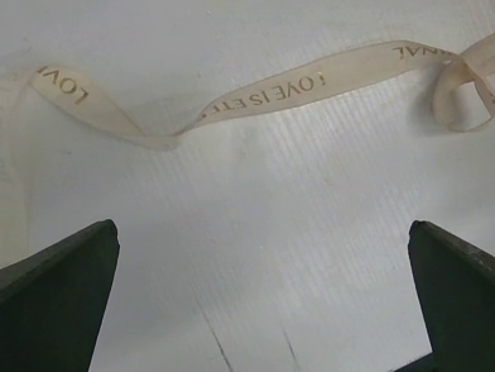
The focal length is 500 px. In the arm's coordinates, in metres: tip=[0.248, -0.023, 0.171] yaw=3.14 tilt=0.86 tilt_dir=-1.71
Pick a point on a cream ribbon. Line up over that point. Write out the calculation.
Cream ribbon: pixel (323, 79)
Spot straight below the gripper: (225, 194)
Error right in the image ≈ 0.061 m
Error up in the image ≈ 0.070 m
Image right, in the arm's axes = (cos(yaw), sin(yaw)) = (cos(3.14), sin(3.14)) = (-1.000, 0.002)
Image up, in the arm's axes = (-sin(yaw), cos(yaw)) = (-0.002, -1.000)
Move = error right * image right + error up * image up = 0.061 * (-1.000, 0.002) + 0.070 * (-0.002, -1.000) = (-0.061, -0.070) m
Target = tip + move = (0.248, -0.023) + (-0.061, -0.070) = (0.187, -0.093) m
Length of the move = sqrt((-0.061)^2 + (-0.070)^2) = 0.093 m
Lined up to begin with (within 0.02 m)? 0.093 >= 0.02, so no
